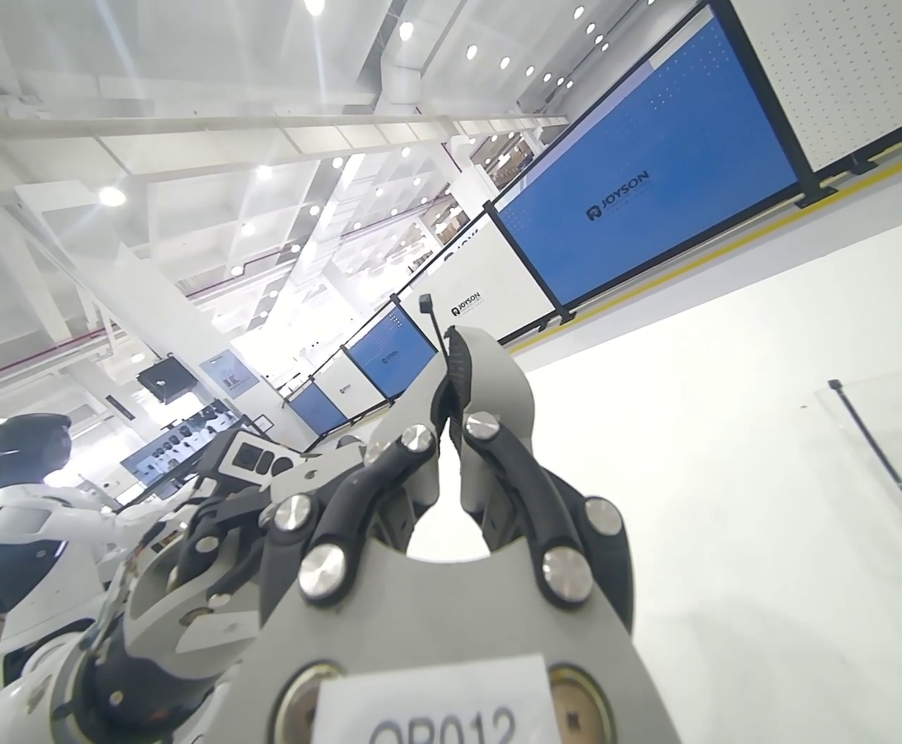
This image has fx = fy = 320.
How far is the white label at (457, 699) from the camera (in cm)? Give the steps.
Physical span: about 3.2 cm
Edges: (318, 699), (551, 699)
Apparent span = 551 - 318 = 233 px
Distance = focal length * physical span / apparent span = 320 * 3.2 / 233 = 4.4 cm
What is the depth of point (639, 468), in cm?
27.9
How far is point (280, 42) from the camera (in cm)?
275.2
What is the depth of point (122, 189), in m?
2.60
